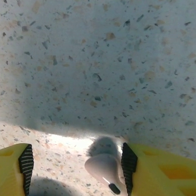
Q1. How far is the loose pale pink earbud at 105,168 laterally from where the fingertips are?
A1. 0.013 m right

